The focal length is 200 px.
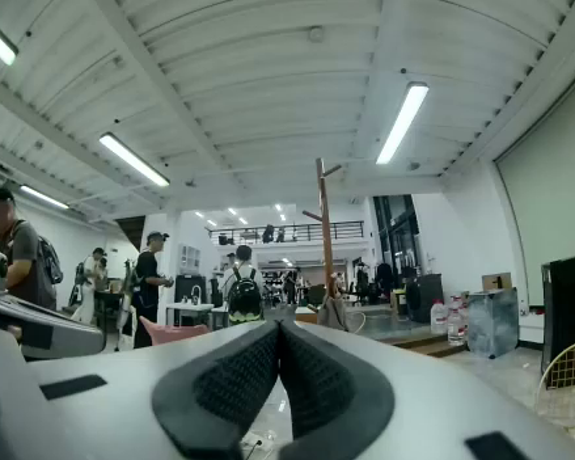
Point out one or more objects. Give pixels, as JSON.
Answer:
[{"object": "bag", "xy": [337, 313]}, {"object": "stand", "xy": [322, 224]}]

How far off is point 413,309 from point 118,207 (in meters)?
8.003

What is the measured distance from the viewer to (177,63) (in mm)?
1500

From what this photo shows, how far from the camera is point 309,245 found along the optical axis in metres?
5.279

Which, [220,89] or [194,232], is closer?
[220,89]

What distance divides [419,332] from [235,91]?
15.949 ft

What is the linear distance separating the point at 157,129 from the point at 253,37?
1882 millimetres

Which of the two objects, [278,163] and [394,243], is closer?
[278,163]

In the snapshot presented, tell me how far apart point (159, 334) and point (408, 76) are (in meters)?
3.714

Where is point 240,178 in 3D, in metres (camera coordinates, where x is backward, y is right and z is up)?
(-3.862, -0.953, 1.035)

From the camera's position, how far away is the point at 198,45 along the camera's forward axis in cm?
136.1

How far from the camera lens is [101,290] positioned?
11.878 feet

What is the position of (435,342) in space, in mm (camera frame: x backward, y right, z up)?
(-2780, 2584, -1978)

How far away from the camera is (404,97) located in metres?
1.625

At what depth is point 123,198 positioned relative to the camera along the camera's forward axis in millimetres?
4246

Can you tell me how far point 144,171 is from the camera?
2543 millimetres

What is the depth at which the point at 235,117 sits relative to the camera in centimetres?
235.0

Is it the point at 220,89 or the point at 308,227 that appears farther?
the point at 308,227
